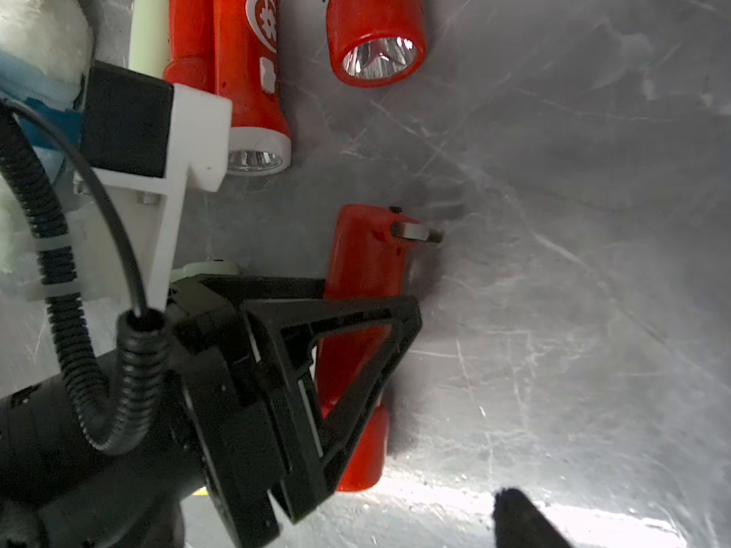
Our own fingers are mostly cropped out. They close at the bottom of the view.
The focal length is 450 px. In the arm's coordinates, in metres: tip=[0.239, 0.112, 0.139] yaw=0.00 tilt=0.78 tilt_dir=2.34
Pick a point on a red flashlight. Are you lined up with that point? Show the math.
Red flashlight: at (375, 4)
Spot straight below the gripper: (496, 396)
Gap right in the picture ~ -0.037 m
Gap up in the picture ~ 0.160 m
Picture right, in the arm's axes = (cos(yaw), sin(yaw)) = (cos(0.00), sin(0.00)) = (1.000, 0.000)
Picture up, in the arm's axes = (-sin(yaw), cos(yaw)) = (0.000, 1.000)
Move = gap right * picture right + gap up * picture up = -0.037 * (1.000, 0.000) + 0.160 * (0.000, 1.000) = (-0.037, 0.160) m
New position = tip + move = (0.239, 0.112) + (-0.037, 0.160) = (0.202, 0.272) m
Length of the move = sqrt((-0.037)**2 + 0.160**2) = 0.164 m
Lined up (within 0.02 m)? 0.164 >= 0.02, so no
